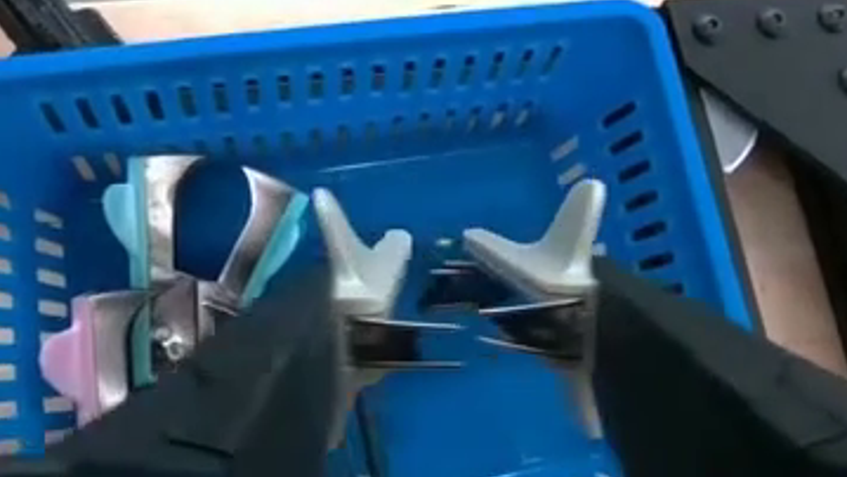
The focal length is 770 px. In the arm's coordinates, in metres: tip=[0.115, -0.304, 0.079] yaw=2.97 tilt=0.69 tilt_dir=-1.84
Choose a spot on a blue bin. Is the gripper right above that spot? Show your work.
Blue bin: at (444, 112)
Where the gripper would land: (408, 341)
Offset right in the picture ≈ 0.007 m
Offset up in the picture ≈ 0.055 m
Picture right, in the arm's axes = (cos(yaw), sin(yaw)) = (cos(2.97), sin(2.97)) = (-0.985, 0.171)
Picture up, in the arm's axes = (-sin(yaw), cos(yaw)) = (-0.171, -0.985)
Move = offset right · picture right + offset up · picture up = 0.007 · (-0.985, 0.171) + 0.055 · (-0.171, -0.985) = (-0.016, -0.053) m
New position = tip + move = (0.115, -0.304) + (-0.016, -0.053) = (0.099, -0.357) m
Distance to move = √((-0.016)² + (-0.053)²) = 0.055 m
Lined up (within 0.02 m)? 0.055 ≥ 0.02, so no
